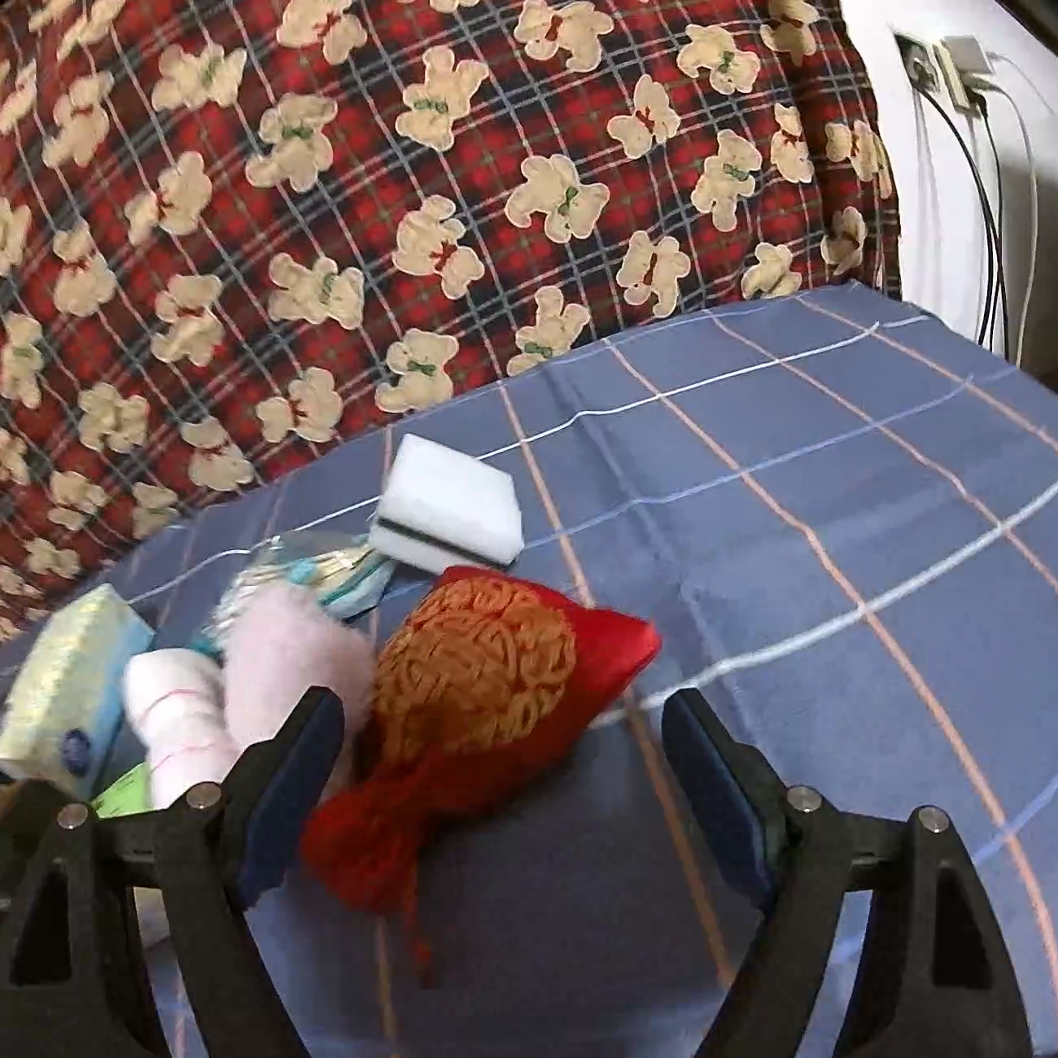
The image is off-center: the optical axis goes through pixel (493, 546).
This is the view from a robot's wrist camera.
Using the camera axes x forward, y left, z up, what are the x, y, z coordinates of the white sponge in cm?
[18.6, 1.9, 1.9]
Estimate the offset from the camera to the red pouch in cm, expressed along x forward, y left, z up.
[13.3, 0.2, -3.3]
